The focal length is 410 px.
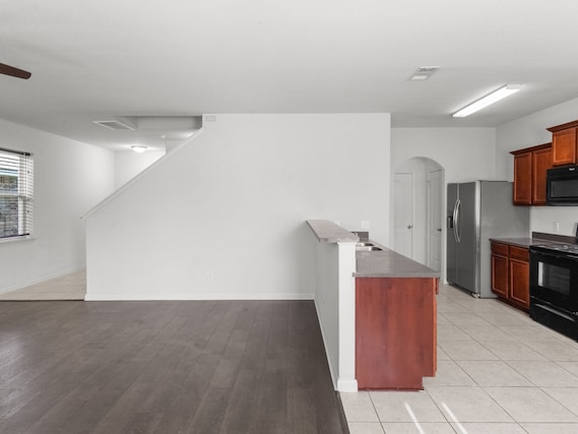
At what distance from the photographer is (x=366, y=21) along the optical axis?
2.77 meters

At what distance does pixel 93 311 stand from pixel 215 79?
3182mm

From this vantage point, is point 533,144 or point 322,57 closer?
point 322,57

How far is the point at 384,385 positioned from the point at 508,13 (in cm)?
263

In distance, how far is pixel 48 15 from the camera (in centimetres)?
269

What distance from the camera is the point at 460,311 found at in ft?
16.6

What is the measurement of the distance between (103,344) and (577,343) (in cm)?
452

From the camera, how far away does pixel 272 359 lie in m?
3.51

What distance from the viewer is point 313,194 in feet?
18.4

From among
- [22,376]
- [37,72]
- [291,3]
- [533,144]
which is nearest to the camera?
[291,3]

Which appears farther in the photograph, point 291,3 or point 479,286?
point 479,286

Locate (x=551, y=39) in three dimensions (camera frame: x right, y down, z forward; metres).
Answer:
(1.95, -1.32, 3.04)

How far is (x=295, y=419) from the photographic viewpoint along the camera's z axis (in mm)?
2549

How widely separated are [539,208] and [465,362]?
312 cm

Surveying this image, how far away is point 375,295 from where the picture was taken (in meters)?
2.91

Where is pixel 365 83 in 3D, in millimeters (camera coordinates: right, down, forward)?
(769, -1342, 4146)

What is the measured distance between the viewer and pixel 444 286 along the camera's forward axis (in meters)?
6.55

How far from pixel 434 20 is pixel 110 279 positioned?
5.01 metres

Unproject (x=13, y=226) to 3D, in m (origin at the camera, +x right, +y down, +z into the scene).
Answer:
(-4.28, 0.14, 6.44)

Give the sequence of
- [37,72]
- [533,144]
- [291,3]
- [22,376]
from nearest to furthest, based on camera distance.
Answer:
1. [291,3]
2. [22,376]
3. [37,72]
4. [533,144]

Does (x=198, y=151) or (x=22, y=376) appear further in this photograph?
(x=198, y=151)

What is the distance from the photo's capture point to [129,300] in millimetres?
5637

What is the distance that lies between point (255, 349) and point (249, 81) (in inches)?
101
